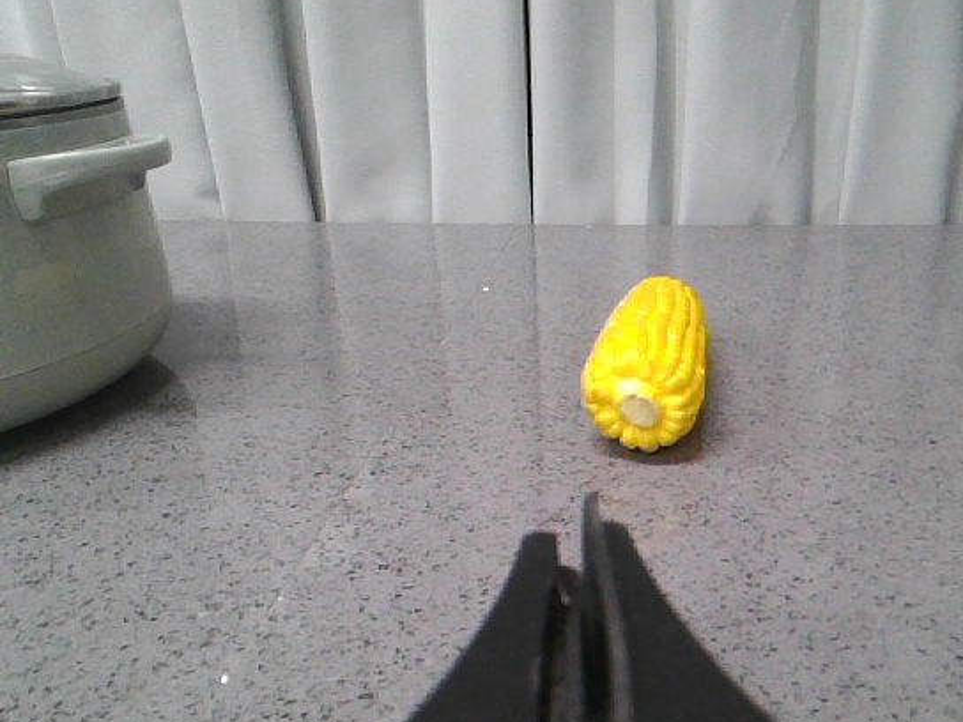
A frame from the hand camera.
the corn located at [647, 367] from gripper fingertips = 23.5 cm.
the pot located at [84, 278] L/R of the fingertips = Left.
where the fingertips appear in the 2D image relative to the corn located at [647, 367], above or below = Below.
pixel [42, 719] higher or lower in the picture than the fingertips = Lower.
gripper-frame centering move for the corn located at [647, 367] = Right by 3.0 cm, down by 5.5 cm.
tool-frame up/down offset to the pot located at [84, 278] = Down by 3.1 cm.
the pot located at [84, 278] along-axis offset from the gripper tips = 26.9 cm.
